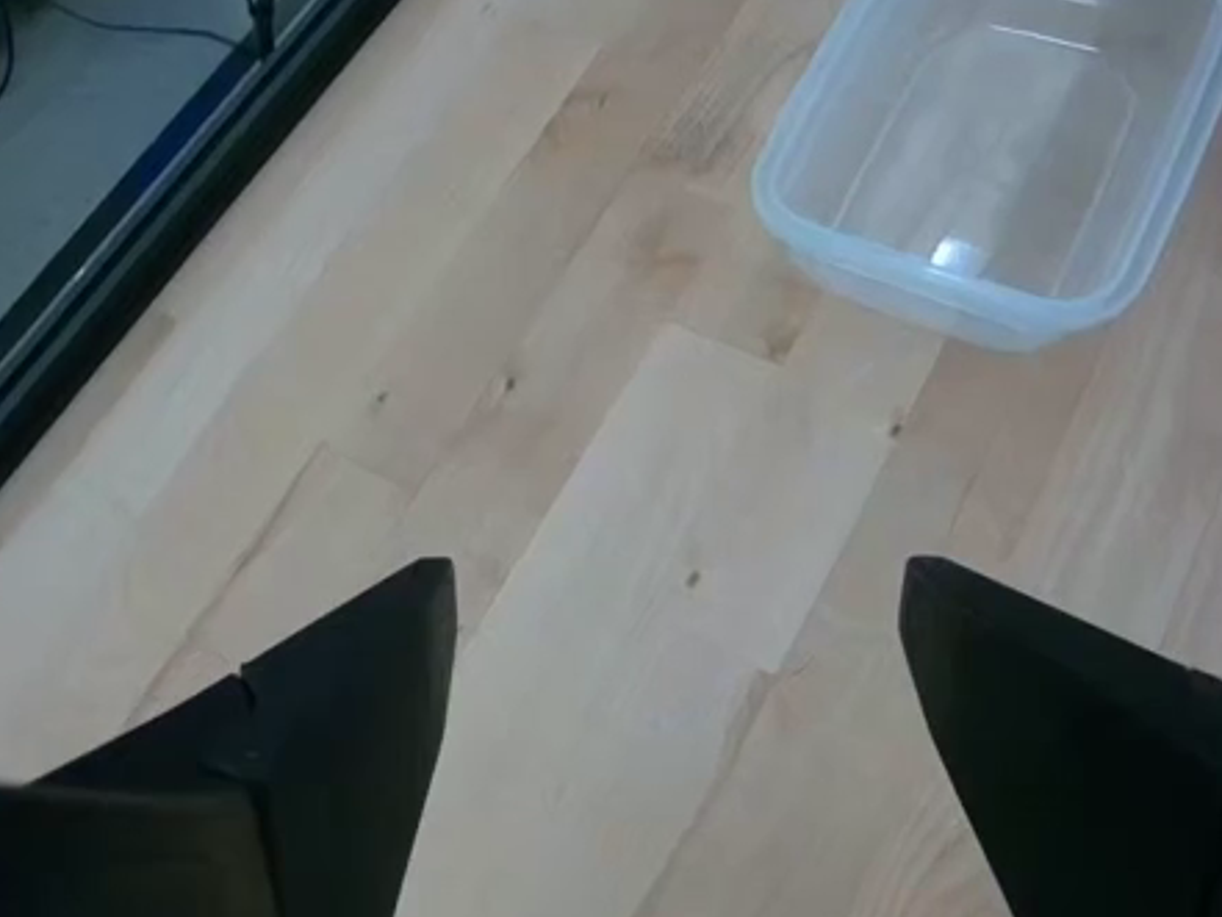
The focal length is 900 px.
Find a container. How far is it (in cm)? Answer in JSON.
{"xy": [979, 162], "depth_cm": 33.9}
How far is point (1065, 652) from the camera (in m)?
0.078
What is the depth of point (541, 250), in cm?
35.8
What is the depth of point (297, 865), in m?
0.065
